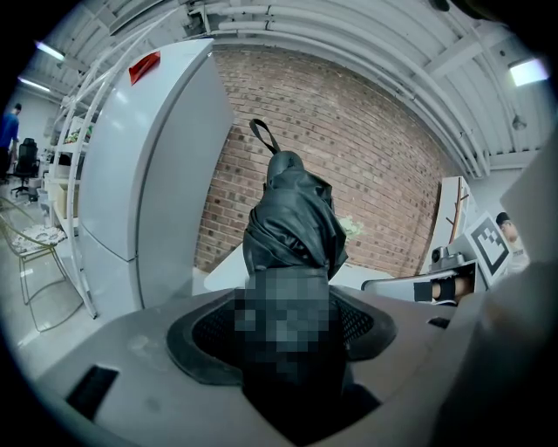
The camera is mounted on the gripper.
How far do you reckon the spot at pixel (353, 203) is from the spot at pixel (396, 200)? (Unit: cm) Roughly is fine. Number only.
46
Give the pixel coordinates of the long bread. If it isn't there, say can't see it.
can't see it
